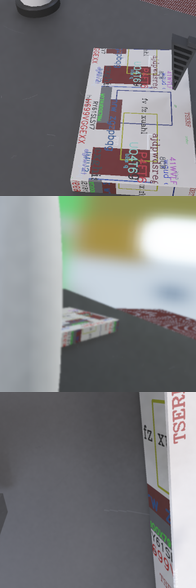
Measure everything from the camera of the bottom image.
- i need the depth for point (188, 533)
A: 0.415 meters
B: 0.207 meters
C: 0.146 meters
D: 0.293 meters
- C
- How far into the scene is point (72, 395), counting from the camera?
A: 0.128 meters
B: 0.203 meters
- A
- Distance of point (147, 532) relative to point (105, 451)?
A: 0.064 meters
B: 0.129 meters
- A
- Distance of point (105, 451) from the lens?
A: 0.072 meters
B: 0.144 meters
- B
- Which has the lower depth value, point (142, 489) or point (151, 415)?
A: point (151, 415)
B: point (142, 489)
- A
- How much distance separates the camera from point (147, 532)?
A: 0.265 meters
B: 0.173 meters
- B
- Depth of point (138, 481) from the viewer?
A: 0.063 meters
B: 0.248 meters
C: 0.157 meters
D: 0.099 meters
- C
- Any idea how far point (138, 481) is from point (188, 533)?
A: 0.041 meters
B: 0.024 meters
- A
